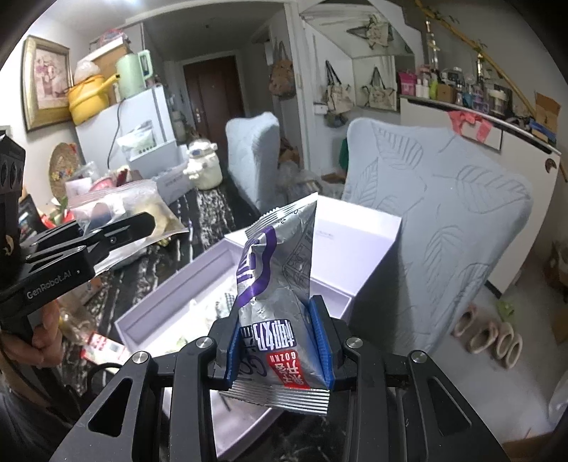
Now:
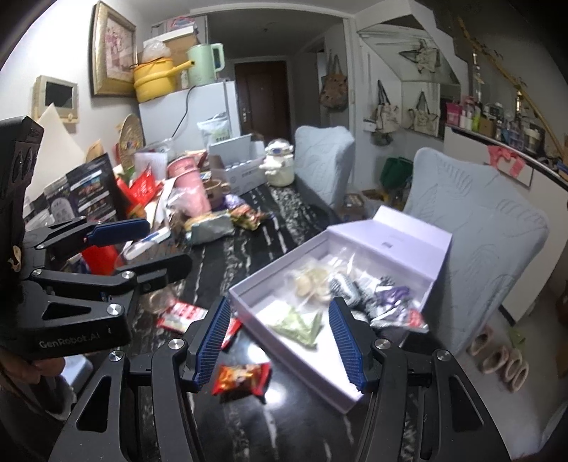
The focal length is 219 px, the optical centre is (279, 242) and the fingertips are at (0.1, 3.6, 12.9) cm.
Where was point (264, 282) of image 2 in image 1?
[154, 310]
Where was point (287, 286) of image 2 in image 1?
[182, 311]
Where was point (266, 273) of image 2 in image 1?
[154, 300]
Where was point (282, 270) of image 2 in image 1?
[174, 293]
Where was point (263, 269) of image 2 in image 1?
[147, 297]
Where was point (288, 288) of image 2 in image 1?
[182, 313]
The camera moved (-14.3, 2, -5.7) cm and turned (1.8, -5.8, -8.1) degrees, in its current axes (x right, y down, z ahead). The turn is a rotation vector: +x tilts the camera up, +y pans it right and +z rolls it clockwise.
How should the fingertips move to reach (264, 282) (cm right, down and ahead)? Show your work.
In image 1: (154, 310)
Lens distortion: too large to triangulate
Depth by eye ≈ 34.1 cm
Right of the camera = (x − centre x) × depth / focal length = (264 − 279) × 34.1 / 219 = -2.3 cm
Down from the camera = (y − centre y) × depth / focal length = (282 − 242) × 34.1 / 219 = 6.2 cm
Offset = (right, down, depth) − fingertips = (-2.3, 6.2, 34.1) − (0.1, 3.6, 12.9) = (-2.4, 2.6, 21.2) cm
Between the fingers? no
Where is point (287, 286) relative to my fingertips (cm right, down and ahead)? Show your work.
In image 1: (182, 311)
Lens distortion: too large to triangulate
Depth by eye ≈ 35.6 cm
Right of the camera = (x − centre x) × depth / focal length = (287 − 279) × 35.6 / 219 = 1.3 cm
Down from the camera = (y − centre y) × depth / focal length = (286 − 242) × 35.6 / 219 = 7.2 cm
Offset = (right, down, depth) − fingertips = (1.3, 7.2, 35.6) − (0.1, 3.6, 12.9) = (1.2, 3.6, 22.7) cm
Between the fingers? no
